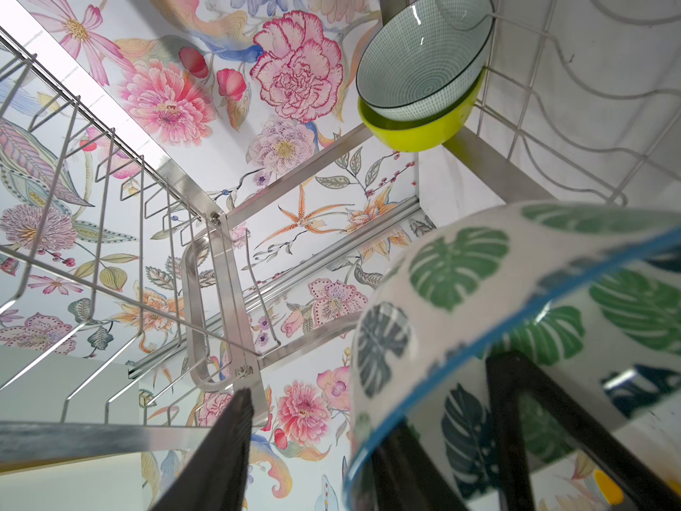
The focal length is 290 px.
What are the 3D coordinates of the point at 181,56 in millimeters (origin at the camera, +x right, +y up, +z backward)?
(-199, 233, -325)

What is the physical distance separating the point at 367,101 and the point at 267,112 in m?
0.24

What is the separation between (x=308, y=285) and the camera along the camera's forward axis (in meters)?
0.80

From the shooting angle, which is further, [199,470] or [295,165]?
[295,165]

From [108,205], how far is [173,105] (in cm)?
19.8

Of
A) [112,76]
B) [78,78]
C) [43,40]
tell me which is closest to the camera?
[43,40]

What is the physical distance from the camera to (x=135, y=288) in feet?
1.90

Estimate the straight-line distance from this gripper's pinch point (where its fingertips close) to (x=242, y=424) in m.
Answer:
0.02

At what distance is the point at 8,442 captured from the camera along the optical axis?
0.282ft

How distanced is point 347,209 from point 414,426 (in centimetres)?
59.8

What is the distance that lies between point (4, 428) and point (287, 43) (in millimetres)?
433

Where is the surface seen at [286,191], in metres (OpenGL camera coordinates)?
(-0.076, 0.082, -0.377)

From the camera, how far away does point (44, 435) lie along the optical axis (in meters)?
0.09

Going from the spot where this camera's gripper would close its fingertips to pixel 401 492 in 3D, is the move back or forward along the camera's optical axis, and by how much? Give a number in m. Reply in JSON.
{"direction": "back", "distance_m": 0.029}

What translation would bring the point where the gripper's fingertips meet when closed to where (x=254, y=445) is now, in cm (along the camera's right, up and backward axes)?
(-19.5, -37.6, -58.1)

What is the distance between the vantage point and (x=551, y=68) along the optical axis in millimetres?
249

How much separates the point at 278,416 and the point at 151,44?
71.3cm

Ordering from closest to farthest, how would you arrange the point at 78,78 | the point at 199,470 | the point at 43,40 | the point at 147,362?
the point at 199,470, the point at 43,40, the point at 78,78, the point at 147,362

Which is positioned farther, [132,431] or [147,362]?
[147,362]

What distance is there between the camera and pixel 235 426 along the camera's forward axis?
7.4 cm

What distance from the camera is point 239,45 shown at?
345mm

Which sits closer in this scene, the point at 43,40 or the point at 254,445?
the point at 43,40

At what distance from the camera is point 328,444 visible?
648 mm

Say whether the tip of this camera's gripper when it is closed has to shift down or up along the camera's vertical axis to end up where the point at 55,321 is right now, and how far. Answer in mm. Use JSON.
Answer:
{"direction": "down", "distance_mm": 89}

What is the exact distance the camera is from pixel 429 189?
623 millimetres

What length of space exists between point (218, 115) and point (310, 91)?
0.15m

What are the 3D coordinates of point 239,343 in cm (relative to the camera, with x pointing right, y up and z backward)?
(-9.8, -7.8, -26.6)
